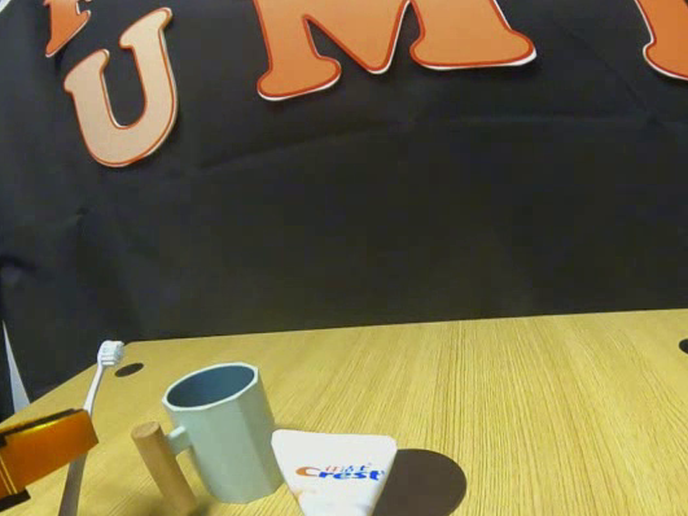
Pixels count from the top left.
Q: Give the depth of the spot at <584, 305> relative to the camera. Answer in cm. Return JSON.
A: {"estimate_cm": 49.5}
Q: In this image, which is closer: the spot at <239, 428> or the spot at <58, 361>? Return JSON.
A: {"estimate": "spot at <239, 428>"}
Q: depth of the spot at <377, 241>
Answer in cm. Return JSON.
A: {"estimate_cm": 55.7}
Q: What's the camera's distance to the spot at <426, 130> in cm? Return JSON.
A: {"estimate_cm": 48.4}
